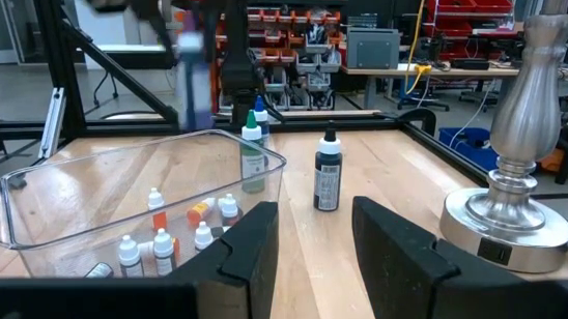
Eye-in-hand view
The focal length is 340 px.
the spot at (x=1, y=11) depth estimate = 405 centimetres
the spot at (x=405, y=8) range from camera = 340 centimetres
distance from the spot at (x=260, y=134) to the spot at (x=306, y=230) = 15 centimetres
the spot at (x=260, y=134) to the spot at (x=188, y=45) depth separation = 14 centimetres
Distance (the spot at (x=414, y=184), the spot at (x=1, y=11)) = 543 centimetres
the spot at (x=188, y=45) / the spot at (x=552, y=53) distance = 34 centimetres
